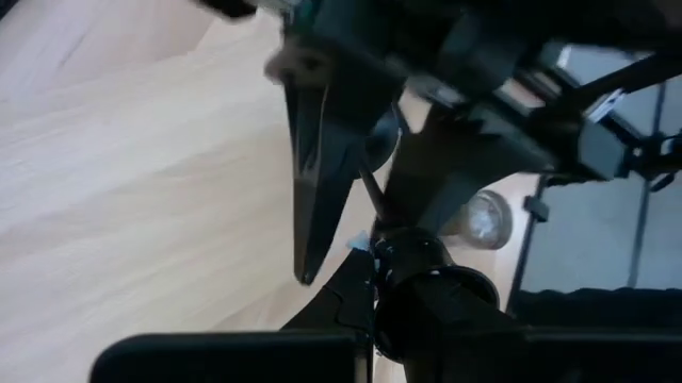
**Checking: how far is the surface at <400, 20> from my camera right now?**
9.8 cm

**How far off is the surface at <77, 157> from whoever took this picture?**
22.7 cm

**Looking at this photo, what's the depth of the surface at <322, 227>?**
11.3 cm

